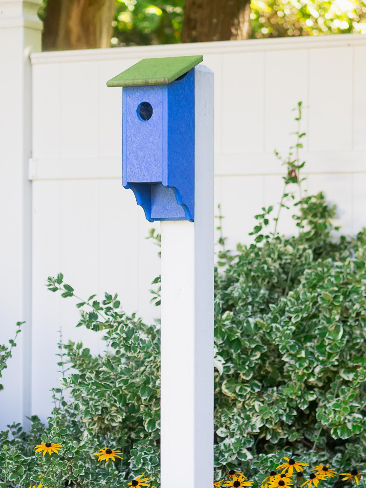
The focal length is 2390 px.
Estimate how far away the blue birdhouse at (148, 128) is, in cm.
526.6
